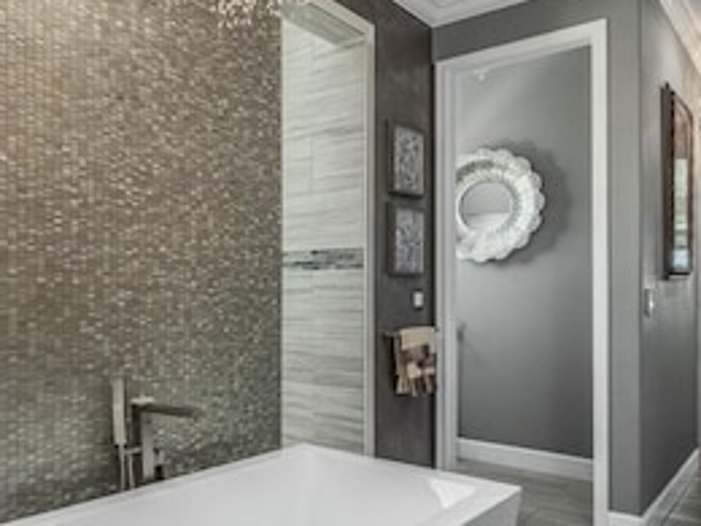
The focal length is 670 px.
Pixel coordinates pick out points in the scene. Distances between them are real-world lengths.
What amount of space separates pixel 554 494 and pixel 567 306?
122 centimetres

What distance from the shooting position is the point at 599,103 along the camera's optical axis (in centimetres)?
374

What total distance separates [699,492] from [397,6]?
3.33m

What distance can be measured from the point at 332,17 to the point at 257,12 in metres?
0.65

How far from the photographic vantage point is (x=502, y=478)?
4525 mm

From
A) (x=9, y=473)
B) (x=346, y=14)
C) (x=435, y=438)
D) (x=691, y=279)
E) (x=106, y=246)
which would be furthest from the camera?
(x=691, y=279)

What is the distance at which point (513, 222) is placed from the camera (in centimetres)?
499

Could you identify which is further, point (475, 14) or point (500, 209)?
point (500, 209)

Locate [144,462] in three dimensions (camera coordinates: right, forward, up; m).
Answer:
(-0.64, 1.96, -0.62)

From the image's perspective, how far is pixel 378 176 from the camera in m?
3.55

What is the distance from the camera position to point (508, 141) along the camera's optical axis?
512cm

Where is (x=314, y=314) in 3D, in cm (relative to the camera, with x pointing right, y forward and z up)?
(-23, 352, -27)

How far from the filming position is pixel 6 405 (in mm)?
1655

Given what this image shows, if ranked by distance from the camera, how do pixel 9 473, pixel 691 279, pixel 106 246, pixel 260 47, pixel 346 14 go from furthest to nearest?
pixel 691 279, pixel 346 14, pixel 260 47, pixel 106 246, pixel 9 473

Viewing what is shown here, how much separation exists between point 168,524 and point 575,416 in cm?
346

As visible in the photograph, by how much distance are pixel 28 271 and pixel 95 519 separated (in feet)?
2.29

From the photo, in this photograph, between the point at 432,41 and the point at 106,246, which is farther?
the point at 432,41

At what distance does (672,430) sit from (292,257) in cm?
240

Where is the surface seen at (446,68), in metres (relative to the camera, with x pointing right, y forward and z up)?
(0.48, 4.15, 1.11)

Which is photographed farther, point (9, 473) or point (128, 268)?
point (128, 268)

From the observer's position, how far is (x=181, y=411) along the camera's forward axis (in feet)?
6.38

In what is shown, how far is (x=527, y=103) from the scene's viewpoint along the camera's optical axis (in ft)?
16.6

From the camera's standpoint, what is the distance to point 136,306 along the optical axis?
6.79 feet
